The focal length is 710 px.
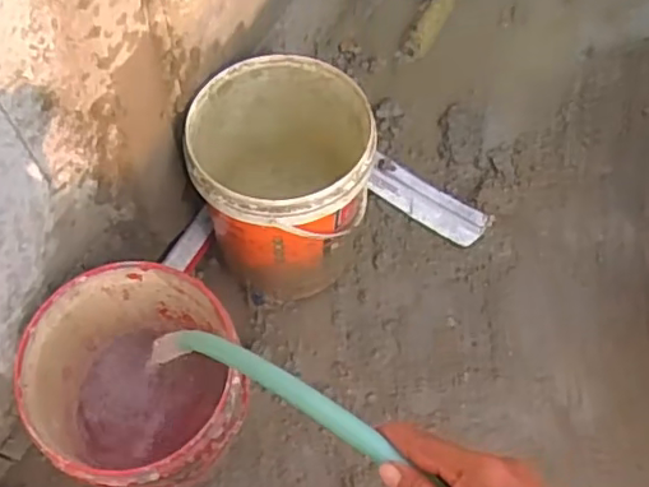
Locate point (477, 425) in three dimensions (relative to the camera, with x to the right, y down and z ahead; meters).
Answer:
(0.288, 0.343, 1.359)

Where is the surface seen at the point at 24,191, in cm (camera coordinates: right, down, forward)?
(-39.7, -6.9, 92.2)

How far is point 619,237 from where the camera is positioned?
5.066ft

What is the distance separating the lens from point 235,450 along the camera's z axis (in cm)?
131.1

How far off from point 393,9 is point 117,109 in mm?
1034

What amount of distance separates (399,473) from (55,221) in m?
0.754

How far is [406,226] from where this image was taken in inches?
60.42

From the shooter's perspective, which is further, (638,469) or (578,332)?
(578,332)

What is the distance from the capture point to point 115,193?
3.739ft

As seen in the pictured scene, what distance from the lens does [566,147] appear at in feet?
5.387

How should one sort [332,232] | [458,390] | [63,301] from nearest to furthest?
[63,301] → [332,232] → [458,390]

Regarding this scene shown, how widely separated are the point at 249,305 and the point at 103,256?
0.325 meters

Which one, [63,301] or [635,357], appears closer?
[63,301]

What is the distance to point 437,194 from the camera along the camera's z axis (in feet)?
5.187

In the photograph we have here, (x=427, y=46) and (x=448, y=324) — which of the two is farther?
(x=427, y=46)

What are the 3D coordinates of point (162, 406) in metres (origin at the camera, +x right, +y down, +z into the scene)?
(-0.284, 0.285, 1.231)

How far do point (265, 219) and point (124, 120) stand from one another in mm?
260

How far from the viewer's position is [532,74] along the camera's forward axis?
173.7cm

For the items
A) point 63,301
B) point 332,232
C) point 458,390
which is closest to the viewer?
point 63,301

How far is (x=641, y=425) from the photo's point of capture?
1.395 meters

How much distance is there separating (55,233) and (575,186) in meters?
1.138

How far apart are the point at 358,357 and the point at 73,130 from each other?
0.714 m

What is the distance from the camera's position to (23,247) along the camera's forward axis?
3.228 feet
